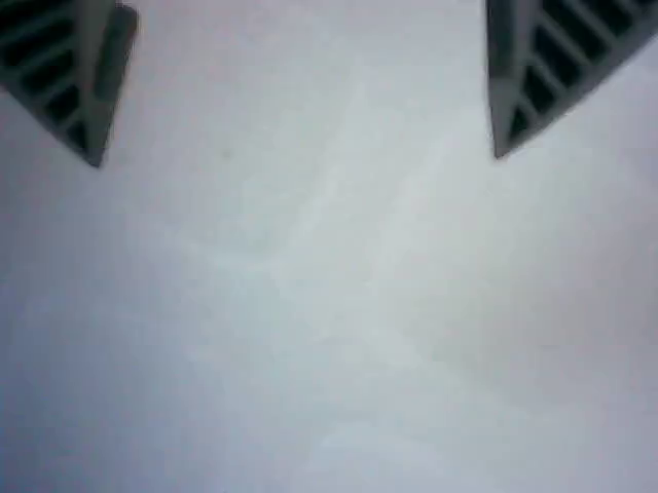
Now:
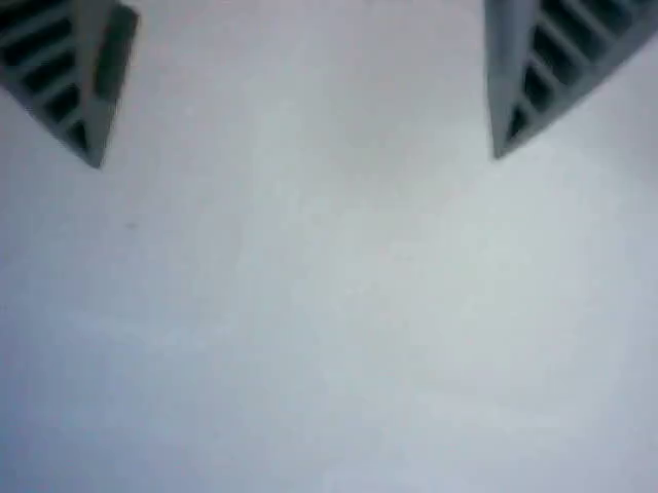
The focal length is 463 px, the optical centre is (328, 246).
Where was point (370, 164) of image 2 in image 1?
[377, 161]
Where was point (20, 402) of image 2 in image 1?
[26, 322]
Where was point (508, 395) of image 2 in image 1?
[435, 395]
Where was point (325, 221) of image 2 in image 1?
[322, 210]
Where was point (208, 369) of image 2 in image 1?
[195, 326]
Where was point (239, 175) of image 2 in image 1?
[250, 143]
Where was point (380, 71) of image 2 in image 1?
[412, 57]
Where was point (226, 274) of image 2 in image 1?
[224, 243]
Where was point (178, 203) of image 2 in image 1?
[188, 161]
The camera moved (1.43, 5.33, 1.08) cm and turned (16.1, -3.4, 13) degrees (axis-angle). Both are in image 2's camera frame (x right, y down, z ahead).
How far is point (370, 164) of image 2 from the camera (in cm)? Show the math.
In image 1: (377, 161)
Lens distortion: small
Corrected for the turn = (377, 161) rotated by (-16.1, 3.4, -13) degrees = (398, 279)
Shift in y = 279 - 164 = 115 px
Pixels from centre = 279 - 246 = 33 px
Depth = (focal length * move down - pixels from centre * move ahead) / shift = (463 * 5.33 - 33 * 1.08) / 115 = (2467.79 - 35.64) / 115 = 2432.15 / 115 = 21.1 cm
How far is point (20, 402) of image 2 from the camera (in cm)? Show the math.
In image 1: (26, 322)
Lens distortion: small
Corrected for the turn = (26, 322) rotated by (-16.1, 3.4, -13) degrees = (74, 531)
Shift in y = 531 - 402 = 129 px
Pixels from centre = 531 - 246 = 285 px
Depth = (focal length * move down - pixels from centre * move ahead) / shift = (463 * 5.33 - 285 * 1.08) / 129 = (2467.79 - 307.8) / 129 = 2159.99 / 129 = 16.7 cm
